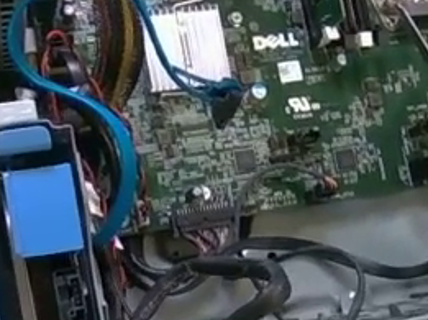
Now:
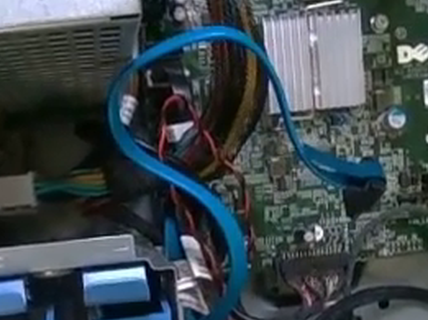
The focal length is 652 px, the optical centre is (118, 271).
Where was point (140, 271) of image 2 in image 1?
[42, 128]
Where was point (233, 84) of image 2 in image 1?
[114, 40]
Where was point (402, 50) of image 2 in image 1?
[257, 39]
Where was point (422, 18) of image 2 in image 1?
[269, 15]
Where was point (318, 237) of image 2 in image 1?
[207, 196]
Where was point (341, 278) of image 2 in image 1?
[230, 229]
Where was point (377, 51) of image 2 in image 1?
[237, 41]
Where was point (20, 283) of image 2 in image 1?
out of view
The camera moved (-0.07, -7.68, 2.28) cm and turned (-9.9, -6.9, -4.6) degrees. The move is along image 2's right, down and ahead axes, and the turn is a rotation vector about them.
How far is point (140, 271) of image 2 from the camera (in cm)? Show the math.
Same point in image 1: (42, 128)
Lens distortion: small
Corrected for the turn = (42, 128) rotated by (9.9, 6.9, 4.6) degrees = (136, 2)
Parallax in y = 2 - 271 = -269 px
Pixels from centre = 2 - 271 = -269 px
Depth = (focal length · move down - pixels from centre · move ahead) / parallax = (652 · (-7.68) - (-269) · 2.28) / (-269) = (-5007.36 - (-613.32)) / (-269) = -4394.04 / (-269) = 16.3 cm
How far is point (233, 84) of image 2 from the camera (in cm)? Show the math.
Same point in image 1: (114, 40)
Lens distortion: small
Corrected for the turn = (114, 40) rotated by (9.9, 6.9, 4.6) degrees = (221, -95)
Parallax in y = -95 - 84 = -179 px
Pixels from centre = -95 - 271 = -366 px
Depth = (focal length · move down - pixels from centre · move ahead) / parallax = (652 · (-7.68) - (-366) · 2.28) / (-179) = (-5007.36 - (-834.48)) / (-179) = -4172.88 / (-179) = 23.3 cm
